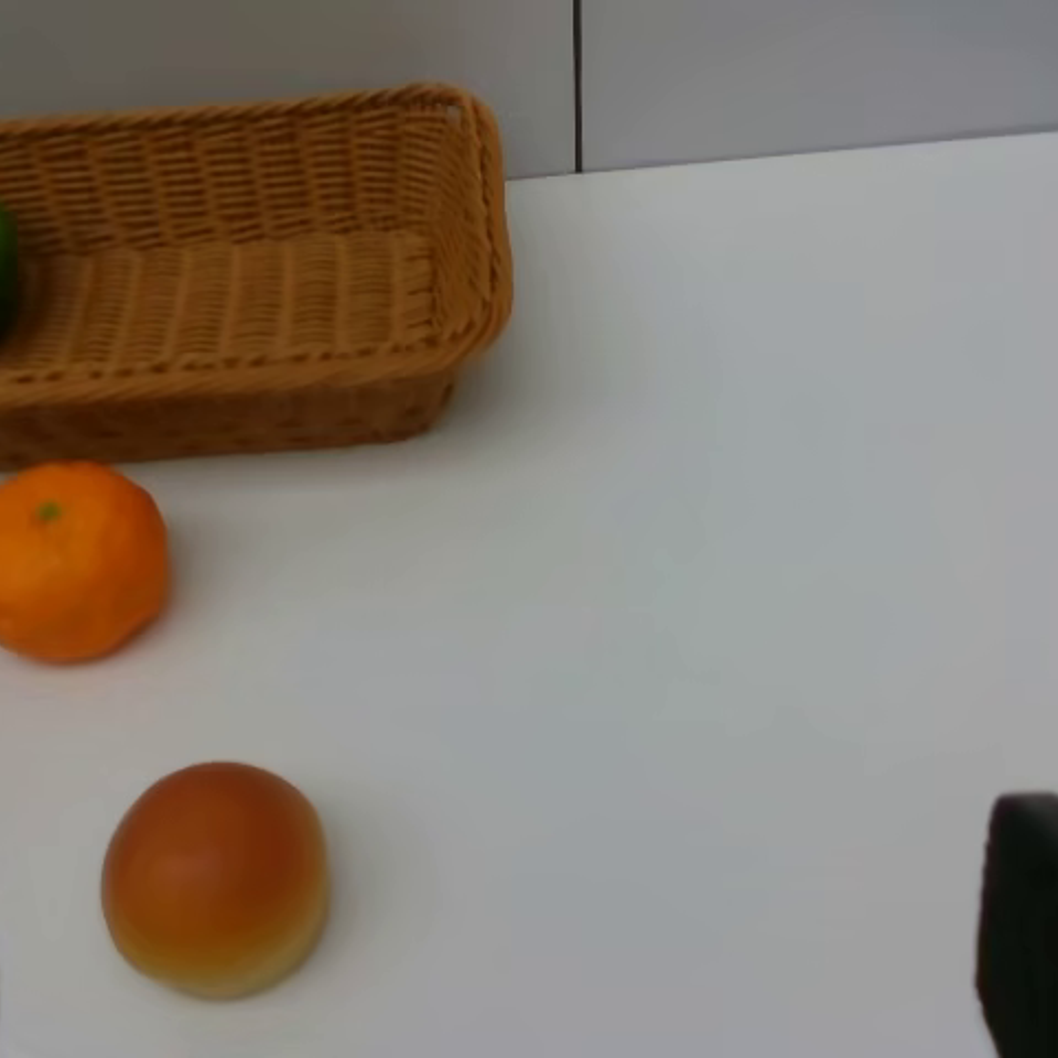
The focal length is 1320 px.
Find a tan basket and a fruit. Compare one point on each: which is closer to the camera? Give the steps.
Tan basket: at (261, 276), depth ≈ 61.3 cm
Fruit: at (60, 560), depth ≈ 45.5 cm
Compare the depths: 45.5 < 61.3
Answer: fruit
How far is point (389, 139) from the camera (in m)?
0.613
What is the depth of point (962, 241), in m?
0.600
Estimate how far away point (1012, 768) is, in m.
0.418
